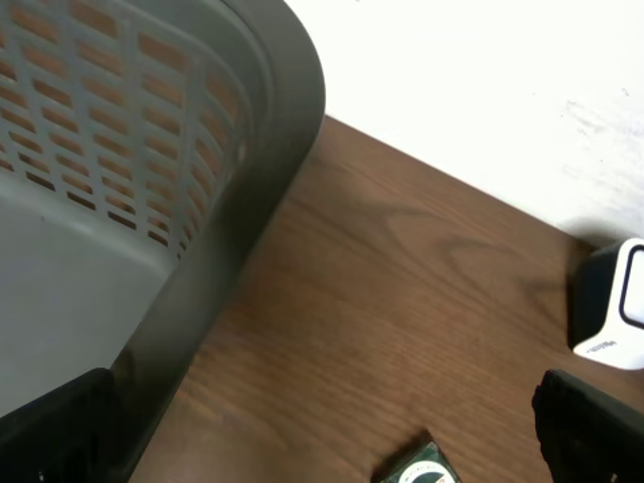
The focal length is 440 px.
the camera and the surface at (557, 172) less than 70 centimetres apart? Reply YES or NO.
YES.
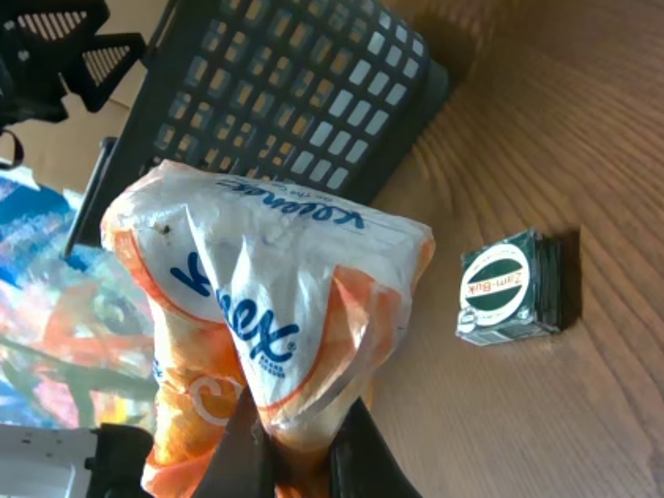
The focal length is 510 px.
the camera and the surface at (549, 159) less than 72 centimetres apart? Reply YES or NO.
YES.
